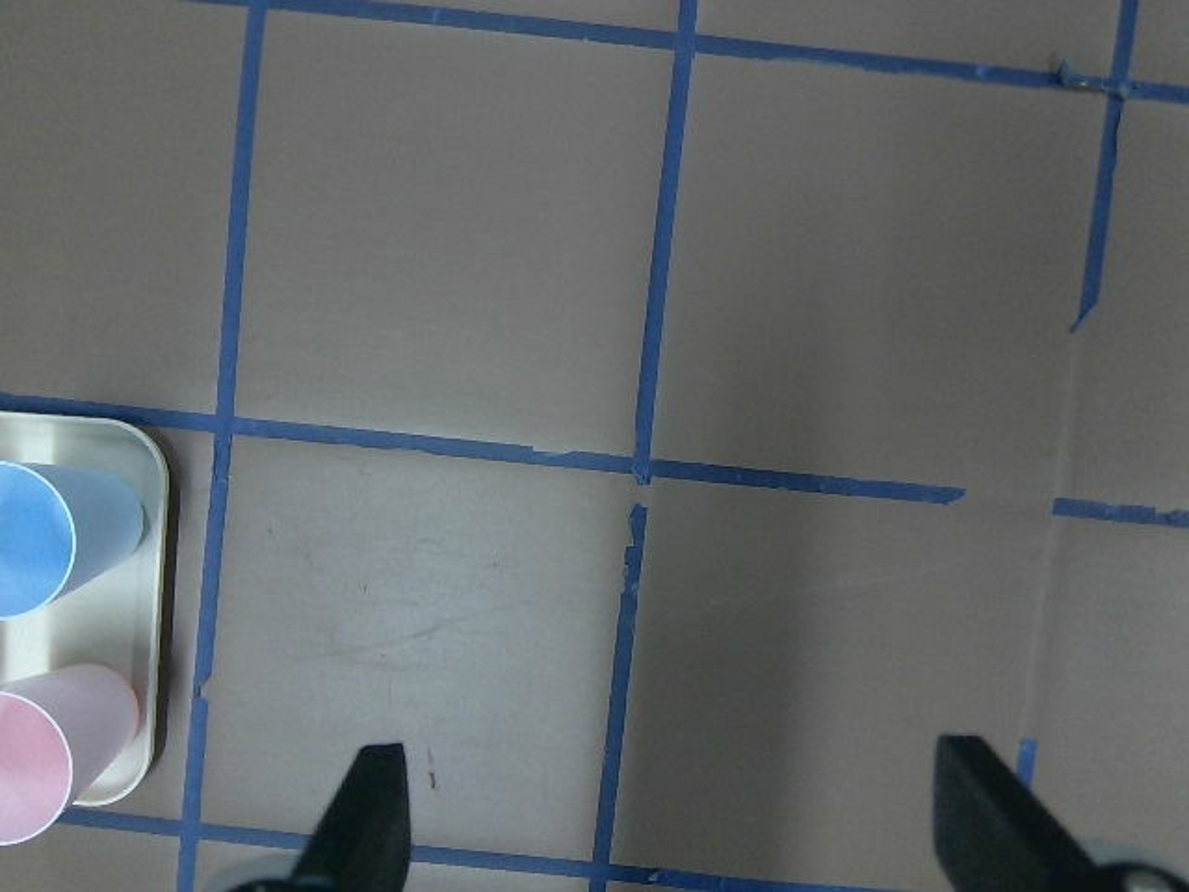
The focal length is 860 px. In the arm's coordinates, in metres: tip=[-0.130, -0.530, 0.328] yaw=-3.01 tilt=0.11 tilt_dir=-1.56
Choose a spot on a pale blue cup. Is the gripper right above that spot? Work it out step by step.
Pale blue cup: pixel (71, 521)
Going straight down, the gripper lands at: (620, 545)
Offset right in the image ≈ -0.263 m
Offset up in the image ≈ 0.028 m
Image right, in the arm's axes = (cos(yaw), sin(yaw)) = (cos(-3.01), sin(-3.01)) = (-0.991, -0.131)
Image up, in the arm's axes = (-sin(yaw), cos(yaw)) = (0.131, -0.991)
Move = offset right × image right + offset up × image up = -0.263 × (-0.991, -0.131) + 0.028 × (0.131, -0.991) = (0.264, 0.007) m
New position = tip + move = (-0.130, -0.530) + (0.264, 0.007) = (0.134, -0.523) m
Length of the move = √(0.264² + 0.007²) = 0.264 m
Lined up (within 0.02 m)? 0.264 ≥ 0.02, so no
